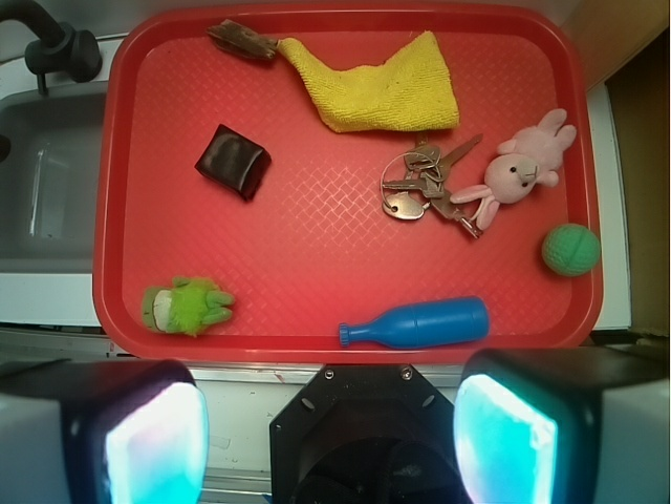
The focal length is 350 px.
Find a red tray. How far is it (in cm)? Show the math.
Position in the image: (310, 257)
Edge pixels: (100, 182), (594, 182)
Span in the image = 594 - 100 = 494 px
Actual span ≈ 41.1 cm
Distance from the camera = focal length * actual span / span in the image = 350 * 41.1 / 494 = 29.1 cm
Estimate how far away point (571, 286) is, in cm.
27.4
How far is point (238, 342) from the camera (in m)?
0.274
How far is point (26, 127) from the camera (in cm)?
31.4
